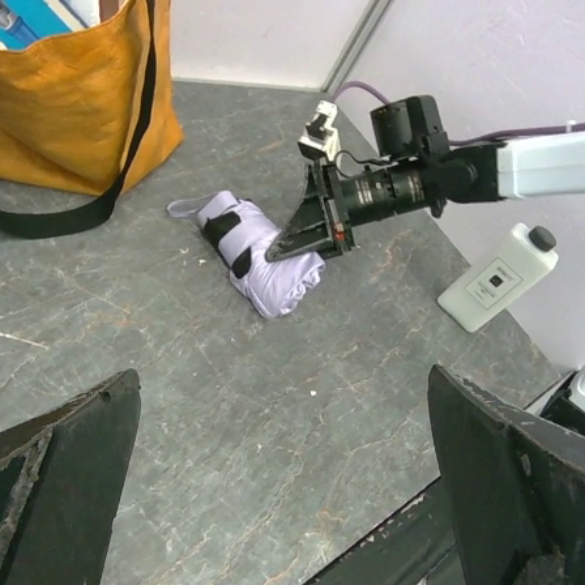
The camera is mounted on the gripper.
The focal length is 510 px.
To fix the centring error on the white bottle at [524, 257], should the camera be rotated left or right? Right
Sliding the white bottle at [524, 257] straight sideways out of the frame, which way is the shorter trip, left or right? Right
